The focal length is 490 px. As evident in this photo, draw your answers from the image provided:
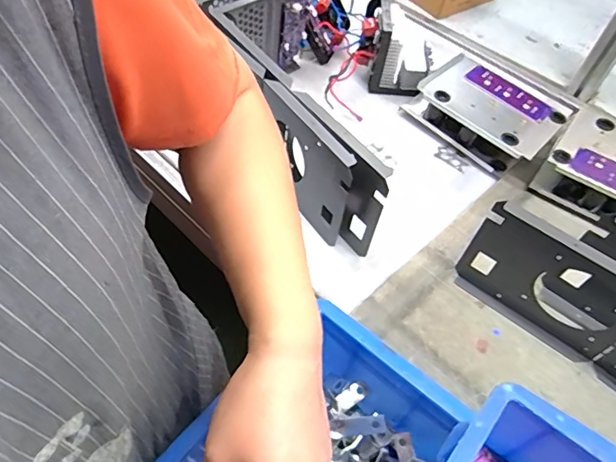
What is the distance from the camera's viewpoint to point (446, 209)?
73.5 centimetres

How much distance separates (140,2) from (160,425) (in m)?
0.289

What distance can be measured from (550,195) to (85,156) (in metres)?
0.698

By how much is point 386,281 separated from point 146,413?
1.261ft

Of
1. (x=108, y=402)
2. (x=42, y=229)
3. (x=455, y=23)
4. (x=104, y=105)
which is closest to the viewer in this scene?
(x=42, y=229)

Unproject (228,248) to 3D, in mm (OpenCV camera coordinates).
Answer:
(-49, 11, 300)

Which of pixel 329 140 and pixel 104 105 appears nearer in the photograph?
pixel 104 105

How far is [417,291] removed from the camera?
25.24 inches

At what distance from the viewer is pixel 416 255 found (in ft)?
2.204

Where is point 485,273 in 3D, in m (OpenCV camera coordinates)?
(0.219, 0.054, 0.631)

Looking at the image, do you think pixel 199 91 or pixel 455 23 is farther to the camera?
pixel 455 23

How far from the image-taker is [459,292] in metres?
0.649

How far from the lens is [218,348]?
26.41 inches

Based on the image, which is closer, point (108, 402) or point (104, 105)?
point (104, 105)

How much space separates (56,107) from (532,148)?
0.698 meters

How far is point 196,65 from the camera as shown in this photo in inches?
10.90

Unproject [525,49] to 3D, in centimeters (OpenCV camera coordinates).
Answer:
(40.8, -34.1, 97.9)

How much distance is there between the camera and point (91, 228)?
0.219 m

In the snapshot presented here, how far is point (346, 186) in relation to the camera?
1.875ft

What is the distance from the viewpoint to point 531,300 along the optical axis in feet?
2.015

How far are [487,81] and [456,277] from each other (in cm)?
34.2

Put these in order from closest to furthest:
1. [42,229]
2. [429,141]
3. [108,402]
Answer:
[42,229] < [108,402] < [429,141]

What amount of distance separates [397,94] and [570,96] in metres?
0.305
